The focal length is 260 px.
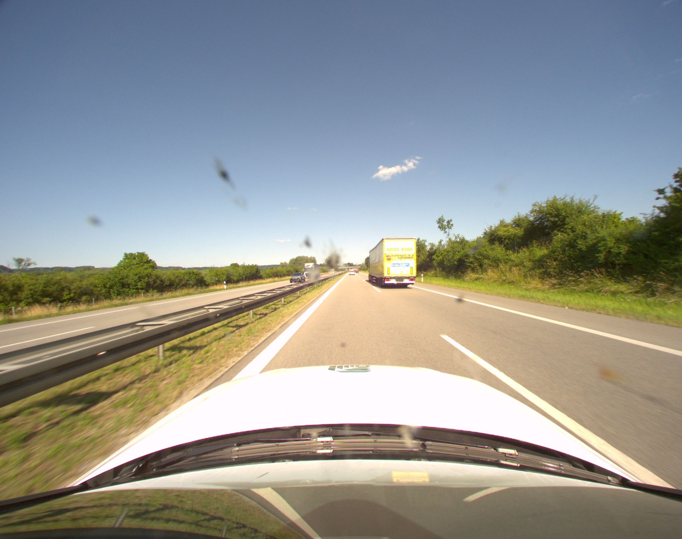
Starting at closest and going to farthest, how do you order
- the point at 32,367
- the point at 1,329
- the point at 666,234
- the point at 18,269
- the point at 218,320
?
1. the point at 32,367
2. the point at 218,320
3. the point at 1,329
4. the point at 666,234
5. the point at 18,269

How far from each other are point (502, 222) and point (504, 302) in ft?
65.4

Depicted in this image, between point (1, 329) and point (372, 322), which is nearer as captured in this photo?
point (372, 322)

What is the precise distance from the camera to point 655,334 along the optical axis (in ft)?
18.4

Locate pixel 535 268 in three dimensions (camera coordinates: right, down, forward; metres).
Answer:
(12.74, 0.01, 17.12)

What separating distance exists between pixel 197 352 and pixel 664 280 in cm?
1649

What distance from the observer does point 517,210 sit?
1007 inches

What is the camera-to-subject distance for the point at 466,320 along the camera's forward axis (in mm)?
7496

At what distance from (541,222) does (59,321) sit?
100 ft

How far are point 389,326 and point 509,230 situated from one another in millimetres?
24251

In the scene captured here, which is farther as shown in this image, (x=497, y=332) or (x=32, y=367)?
(x=497, y=332)

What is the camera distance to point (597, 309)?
8.96 meters

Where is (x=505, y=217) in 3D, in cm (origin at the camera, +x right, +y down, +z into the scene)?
(1725, -541, 2755)

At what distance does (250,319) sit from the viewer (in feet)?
26.8

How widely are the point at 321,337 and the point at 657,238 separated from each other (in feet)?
47.1

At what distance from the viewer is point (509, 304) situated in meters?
10.6

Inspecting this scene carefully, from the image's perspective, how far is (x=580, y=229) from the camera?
14.6 m

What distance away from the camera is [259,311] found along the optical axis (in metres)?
9.64

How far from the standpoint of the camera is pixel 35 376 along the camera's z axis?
95.2 inches

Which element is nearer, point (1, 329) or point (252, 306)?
point (252, 306)

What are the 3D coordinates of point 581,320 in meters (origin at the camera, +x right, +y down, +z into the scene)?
(6.70, 1.47, 7.24)

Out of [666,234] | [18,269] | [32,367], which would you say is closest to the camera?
[32,367]

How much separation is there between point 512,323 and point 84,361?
28.2 ft
